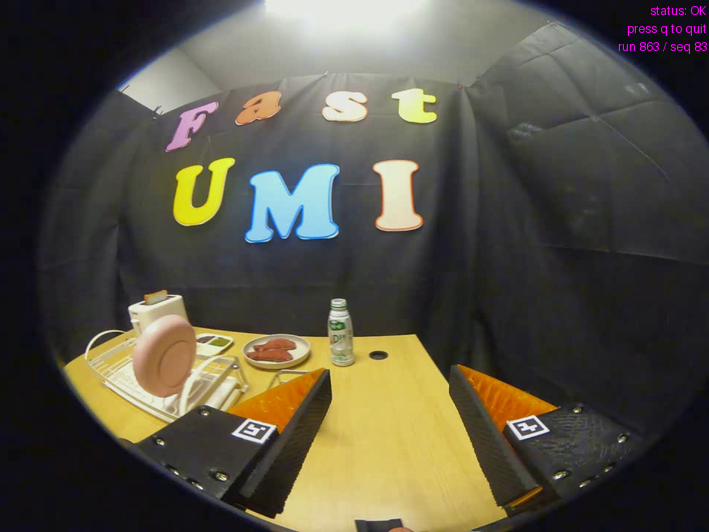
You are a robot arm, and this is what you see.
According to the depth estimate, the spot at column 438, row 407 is 37cm from the camera.
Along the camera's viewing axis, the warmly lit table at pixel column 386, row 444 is 28cm out.
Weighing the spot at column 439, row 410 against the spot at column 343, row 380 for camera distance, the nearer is the spot at column 439, row 410.
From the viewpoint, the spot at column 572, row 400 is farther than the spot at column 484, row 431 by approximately 26cm.
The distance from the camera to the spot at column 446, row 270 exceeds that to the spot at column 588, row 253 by 47cm.
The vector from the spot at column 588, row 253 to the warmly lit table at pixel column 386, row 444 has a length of 63cm.
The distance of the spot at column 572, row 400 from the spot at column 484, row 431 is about 64cm.
